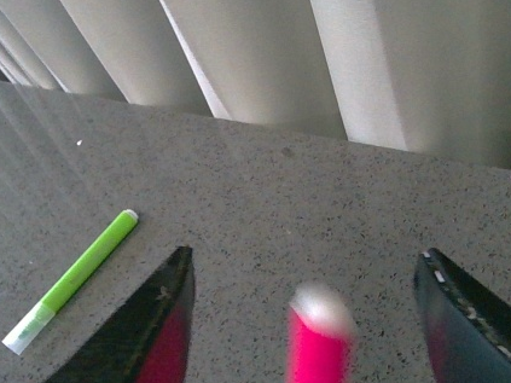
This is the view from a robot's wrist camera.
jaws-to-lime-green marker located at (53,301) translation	left: 161 mm, down: 206 mm and forward: 179 mm
